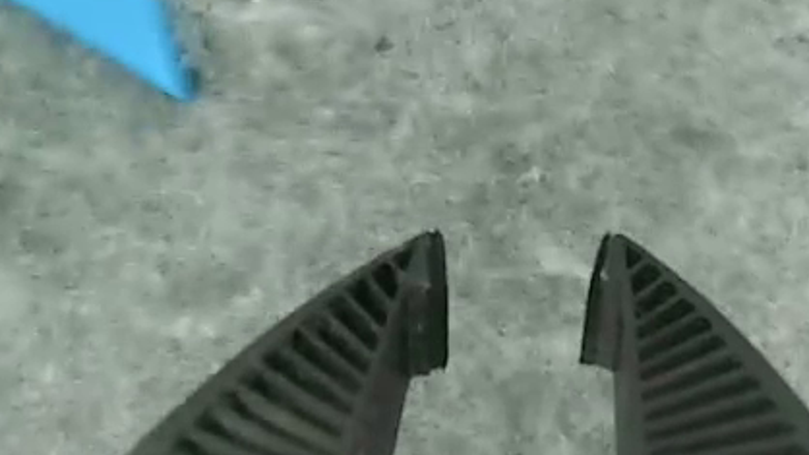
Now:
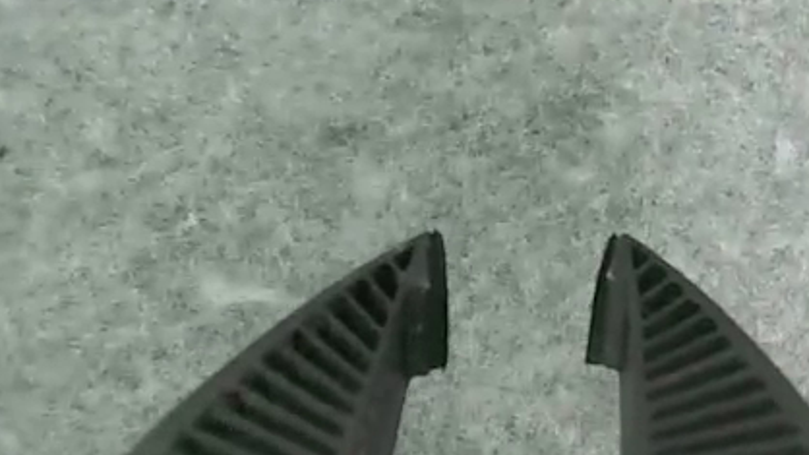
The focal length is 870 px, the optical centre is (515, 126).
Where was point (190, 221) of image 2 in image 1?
[531, 174]
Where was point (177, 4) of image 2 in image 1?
out of view
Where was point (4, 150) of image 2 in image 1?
[389, 44]
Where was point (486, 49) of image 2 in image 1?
out of view
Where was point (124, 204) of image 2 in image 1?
[478, 135]
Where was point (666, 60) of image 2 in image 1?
out of view
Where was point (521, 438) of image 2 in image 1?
out of view
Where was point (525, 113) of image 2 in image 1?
out of view
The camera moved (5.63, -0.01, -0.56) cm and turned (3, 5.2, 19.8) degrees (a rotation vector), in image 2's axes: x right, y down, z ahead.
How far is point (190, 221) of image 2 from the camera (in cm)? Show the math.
Match in image 1: (531, 174)
Lens distortion: small
Corrected for the turn = (531, 174) rotated by (-3, -5.2, -19.8) degrees = (477, 224)
Disparity in x = 477 - 190 = 287 px
Pixels from centre = 477 - 515 = -38 px
Depth = (focal length * move right - pixels from centre * move ahead) / disparity = (870 * 5.63 - (-38) * (-0.56)) / 287 = (4898.1 - 21.28) / 287 = 4876.82 / 287 = 17.0 cm
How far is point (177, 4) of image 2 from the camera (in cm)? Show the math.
Match in image 1: out of view, so can't triangulate
Estimated depth: about 17.9 cm
